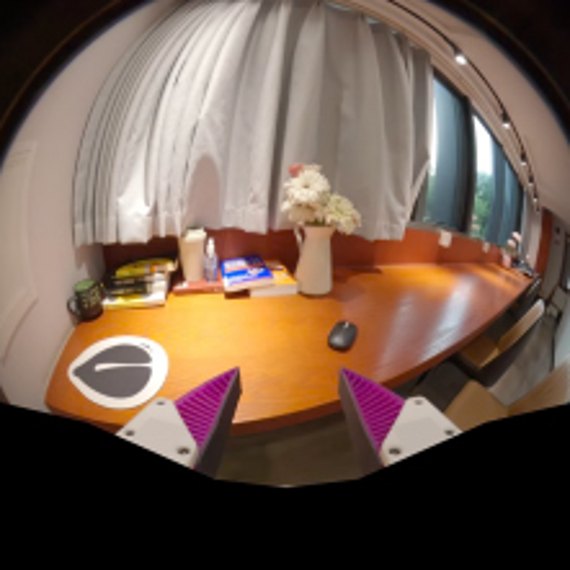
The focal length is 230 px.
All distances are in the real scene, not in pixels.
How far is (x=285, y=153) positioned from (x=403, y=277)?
2.383 ft

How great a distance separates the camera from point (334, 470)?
32.19 inches

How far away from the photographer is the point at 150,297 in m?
0.56

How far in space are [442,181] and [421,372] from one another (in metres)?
1.43

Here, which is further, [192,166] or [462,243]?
[462,243]

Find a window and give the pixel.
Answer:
[462,150]

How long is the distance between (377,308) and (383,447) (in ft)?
2.13

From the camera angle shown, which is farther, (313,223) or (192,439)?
(313,223)

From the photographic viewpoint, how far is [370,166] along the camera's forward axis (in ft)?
2.20

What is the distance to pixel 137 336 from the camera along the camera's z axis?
441 millimetres

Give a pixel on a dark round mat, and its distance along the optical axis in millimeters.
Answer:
(119, 370), 335 millimeters

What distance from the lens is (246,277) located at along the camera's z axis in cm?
66.9

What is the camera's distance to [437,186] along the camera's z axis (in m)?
1.18

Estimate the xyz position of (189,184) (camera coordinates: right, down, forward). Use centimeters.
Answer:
(-25.9, -27.2, 52.9)

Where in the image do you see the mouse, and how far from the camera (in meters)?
[341, 334], 0.486 meters

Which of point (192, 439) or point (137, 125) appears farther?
point (137, 125)

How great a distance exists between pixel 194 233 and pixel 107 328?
1.236ft

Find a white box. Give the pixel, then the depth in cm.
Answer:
(194, 254), 64.1 cm

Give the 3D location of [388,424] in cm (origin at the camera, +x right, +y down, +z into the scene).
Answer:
(4.6, 6.3, 7.9)

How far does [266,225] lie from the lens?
0.64 meters

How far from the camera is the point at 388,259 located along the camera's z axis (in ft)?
3.45
